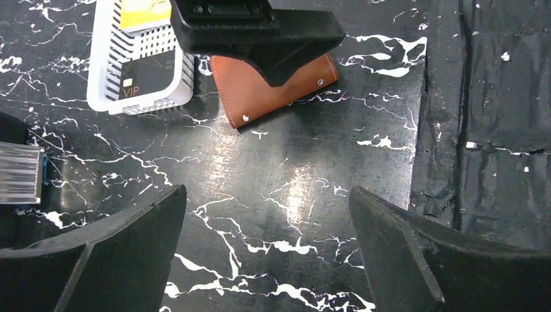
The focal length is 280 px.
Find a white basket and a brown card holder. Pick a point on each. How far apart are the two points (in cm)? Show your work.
White basket: pixel (119, 47), depth ≈ 31.7 cm
Brown card holder: pixel (249, 99), depth ≈ 25.2 cm
Offset across the image ≈ 17.0 cm
Depth offset = 31.7 − 25.2 = 6.5 cm
Total distance = √(offset across the image² + depth offset²) = √(17.0² + 6.5²) = 18.2 cm
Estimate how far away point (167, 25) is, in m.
0.32
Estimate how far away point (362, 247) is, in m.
0.13
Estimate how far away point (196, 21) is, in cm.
12.2
